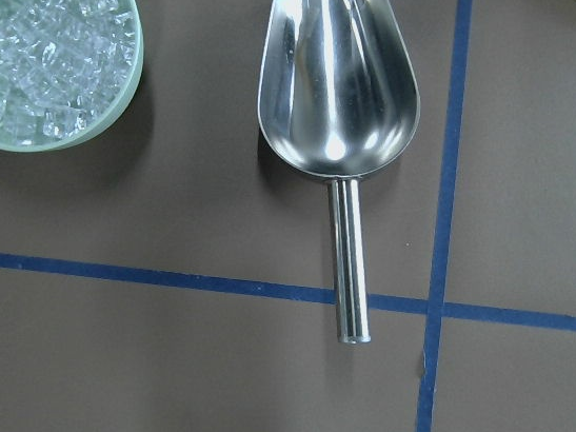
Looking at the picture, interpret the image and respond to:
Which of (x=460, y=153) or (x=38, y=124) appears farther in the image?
(x=460, y=153)

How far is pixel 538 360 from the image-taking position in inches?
12.76

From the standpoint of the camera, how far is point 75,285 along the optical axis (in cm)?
33.3

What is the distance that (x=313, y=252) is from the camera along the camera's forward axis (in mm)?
331

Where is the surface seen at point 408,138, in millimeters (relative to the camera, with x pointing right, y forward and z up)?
(71, 291, 46)

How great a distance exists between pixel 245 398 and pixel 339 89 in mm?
214

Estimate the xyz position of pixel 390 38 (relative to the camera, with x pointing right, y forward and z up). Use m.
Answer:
(0.064, 0.310, 0.111)

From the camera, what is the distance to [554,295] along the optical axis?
0.326m

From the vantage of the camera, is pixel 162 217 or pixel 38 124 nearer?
pixel 38 124

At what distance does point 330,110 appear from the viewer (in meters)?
0.312

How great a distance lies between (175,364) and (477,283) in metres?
0.210

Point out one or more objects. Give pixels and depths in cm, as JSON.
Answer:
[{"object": "metal scoop", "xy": [339, 87], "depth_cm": 31.2}]

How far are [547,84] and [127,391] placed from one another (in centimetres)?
35.2

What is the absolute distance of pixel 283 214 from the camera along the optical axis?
33.3 cm

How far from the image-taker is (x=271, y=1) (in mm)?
341

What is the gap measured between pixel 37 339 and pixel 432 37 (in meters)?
0.343

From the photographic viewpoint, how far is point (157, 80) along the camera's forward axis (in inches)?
13.37
